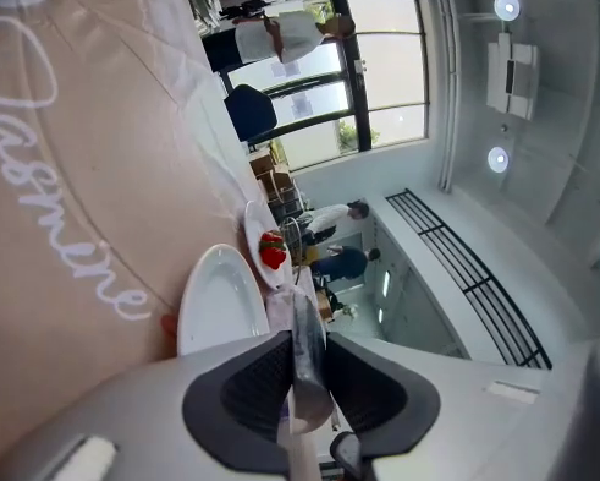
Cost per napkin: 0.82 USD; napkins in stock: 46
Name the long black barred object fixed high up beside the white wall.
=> a metal railing
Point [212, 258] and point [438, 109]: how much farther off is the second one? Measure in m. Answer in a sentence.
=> Depth difference is 2.93 m.
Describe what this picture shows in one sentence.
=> A sideways wrist-camera view shows black gripper jaws holding a grayish object near white plates on a table with a light brown covering, with people, large windows and a black railing in the background.
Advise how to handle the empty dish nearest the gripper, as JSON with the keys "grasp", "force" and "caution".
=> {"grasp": "pinch the rim", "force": "gentle but firm", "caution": "keep it level and avoid knocking it, as it may be breakable"}
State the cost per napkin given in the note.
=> 0.82 USD
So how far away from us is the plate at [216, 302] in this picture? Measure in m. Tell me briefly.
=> Close to 0.14 m.
